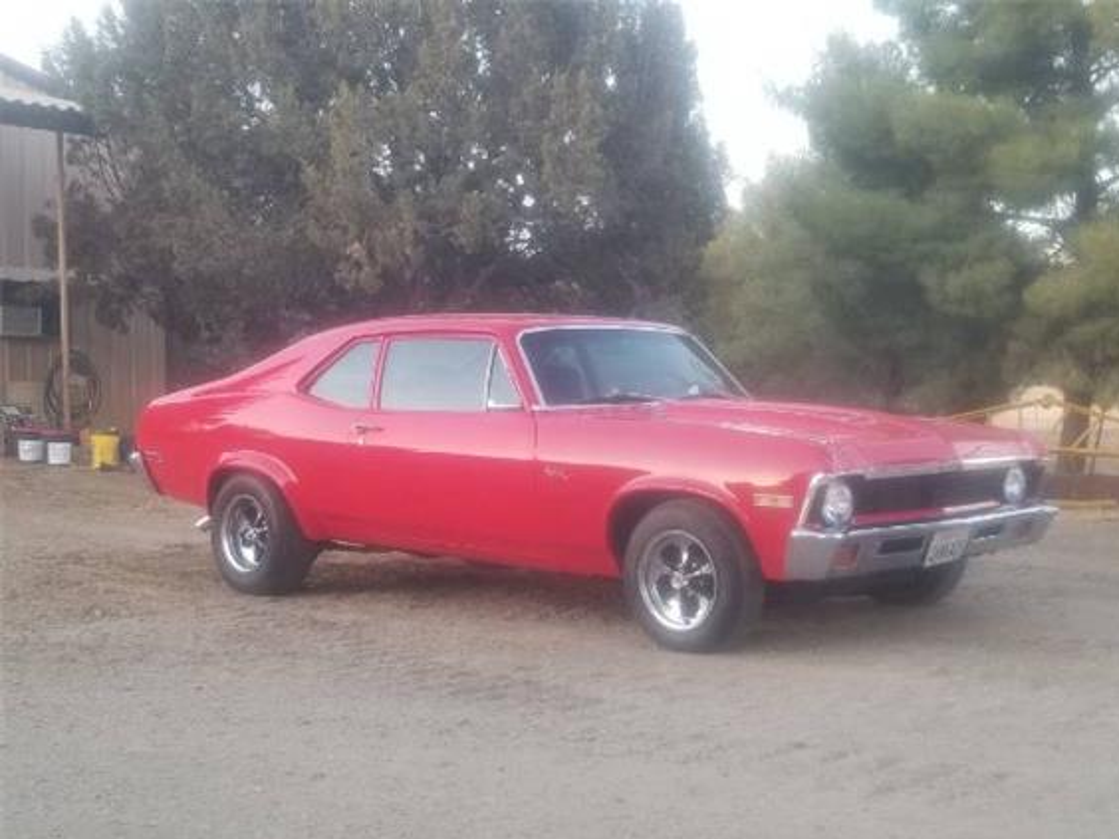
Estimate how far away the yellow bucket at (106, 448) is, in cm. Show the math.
Endpoints: (104, 431), (104, 470)
Actual span ≈ 38.5 cm
Apparent span = 470 − 431 = 39 px
Focal length ≈ 1580 px
Distance from the camera = focal length × actual span ÷ apparent span = 1580 × 38.5 ÷ 39 = 1559.7 cm
